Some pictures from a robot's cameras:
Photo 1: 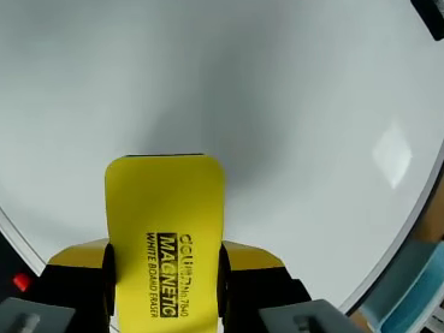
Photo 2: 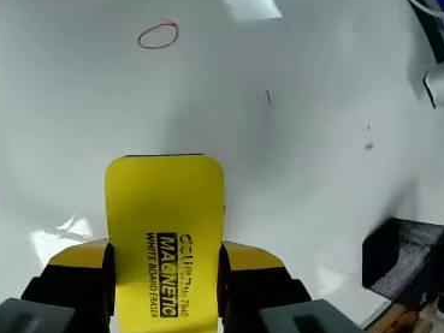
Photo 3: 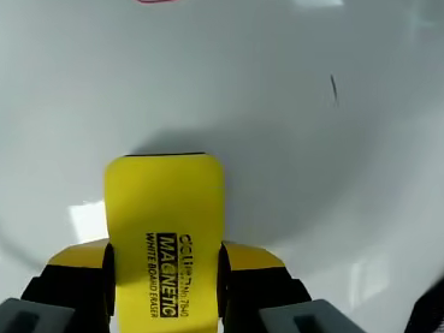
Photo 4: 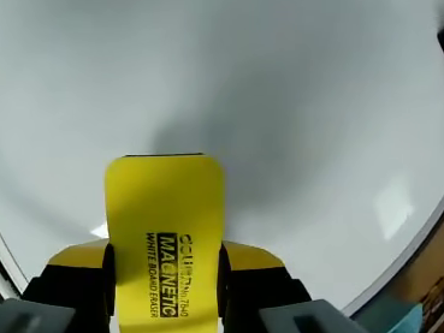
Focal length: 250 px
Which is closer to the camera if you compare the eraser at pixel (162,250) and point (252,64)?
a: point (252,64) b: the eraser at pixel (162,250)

b

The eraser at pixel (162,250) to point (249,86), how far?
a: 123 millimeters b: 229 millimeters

a

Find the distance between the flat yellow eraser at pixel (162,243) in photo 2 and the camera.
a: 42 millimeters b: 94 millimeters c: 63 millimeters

b

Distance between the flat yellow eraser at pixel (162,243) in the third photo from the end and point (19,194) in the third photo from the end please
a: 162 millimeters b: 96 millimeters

a

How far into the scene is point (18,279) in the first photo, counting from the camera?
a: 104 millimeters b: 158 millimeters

b

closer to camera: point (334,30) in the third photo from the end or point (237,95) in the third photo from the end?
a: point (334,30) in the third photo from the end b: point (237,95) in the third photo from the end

b

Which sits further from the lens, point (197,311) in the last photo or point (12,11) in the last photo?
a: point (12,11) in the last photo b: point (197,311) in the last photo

a

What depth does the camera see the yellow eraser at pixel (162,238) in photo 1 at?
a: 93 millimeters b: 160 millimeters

a

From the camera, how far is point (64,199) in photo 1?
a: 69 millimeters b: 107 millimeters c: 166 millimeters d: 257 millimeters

c

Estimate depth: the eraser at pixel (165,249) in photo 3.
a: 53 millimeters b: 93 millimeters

b

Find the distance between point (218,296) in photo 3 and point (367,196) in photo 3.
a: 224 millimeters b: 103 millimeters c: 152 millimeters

b

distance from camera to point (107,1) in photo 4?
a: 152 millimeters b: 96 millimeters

a

